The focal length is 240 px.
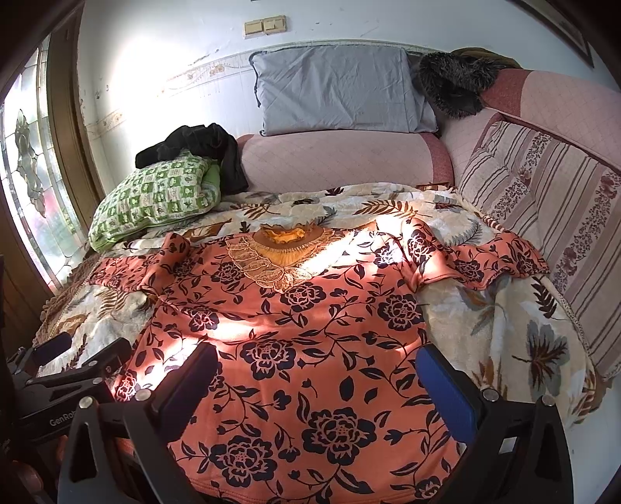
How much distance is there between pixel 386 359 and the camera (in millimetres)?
292

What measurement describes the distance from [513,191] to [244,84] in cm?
100.9

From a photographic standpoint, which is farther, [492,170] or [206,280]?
[492,170]

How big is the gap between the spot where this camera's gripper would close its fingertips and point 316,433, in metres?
0.17

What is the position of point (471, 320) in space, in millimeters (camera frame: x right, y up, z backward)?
(251, -76, -320)

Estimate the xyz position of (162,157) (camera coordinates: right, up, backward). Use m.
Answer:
(-0.501, 0.379, -0.597)

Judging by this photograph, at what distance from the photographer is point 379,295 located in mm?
386

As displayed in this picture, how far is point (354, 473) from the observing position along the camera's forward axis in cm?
18.7

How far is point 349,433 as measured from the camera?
222 millimetres

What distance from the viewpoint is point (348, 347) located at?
30.4cm

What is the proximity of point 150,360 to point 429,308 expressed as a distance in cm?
46.1

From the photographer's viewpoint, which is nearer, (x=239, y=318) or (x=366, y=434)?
(x=366, y=434)

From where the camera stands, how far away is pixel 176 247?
1.564 feet

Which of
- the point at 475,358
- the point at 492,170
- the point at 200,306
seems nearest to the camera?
the point at 475,358

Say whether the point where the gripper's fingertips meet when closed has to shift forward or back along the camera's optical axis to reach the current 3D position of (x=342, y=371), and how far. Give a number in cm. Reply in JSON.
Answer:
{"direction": "forward", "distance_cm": 15.5}

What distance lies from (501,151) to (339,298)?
66.6 cm

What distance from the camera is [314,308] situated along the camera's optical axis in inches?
14.59

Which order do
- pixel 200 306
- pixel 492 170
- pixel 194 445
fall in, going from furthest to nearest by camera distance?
pixel 492 170
pixel 200 306
pixel 194 445

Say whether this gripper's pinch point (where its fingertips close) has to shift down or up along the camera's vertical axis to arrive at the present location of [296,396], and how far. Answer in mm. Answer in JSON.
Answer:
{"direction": "down", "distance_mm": 111}

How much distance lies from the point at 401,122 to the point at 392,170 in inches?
8.54

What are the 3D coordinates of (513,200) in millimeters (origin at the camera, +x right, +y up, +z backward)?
(521, 192, -446)

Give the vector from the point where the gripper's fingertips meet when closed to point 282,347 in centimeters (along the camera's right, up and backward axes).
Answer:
(-4.5, -6.2, -17.8)

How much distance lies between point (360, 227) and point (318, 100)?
49.6 cm

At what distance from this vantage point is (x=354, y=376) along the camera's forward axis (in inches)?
10.94

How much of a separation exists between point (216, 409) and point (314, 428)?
124 mm

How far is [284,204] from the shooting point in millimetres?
674

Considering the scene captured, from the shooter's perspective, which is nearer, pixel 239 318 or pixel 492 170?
pixel 239 318
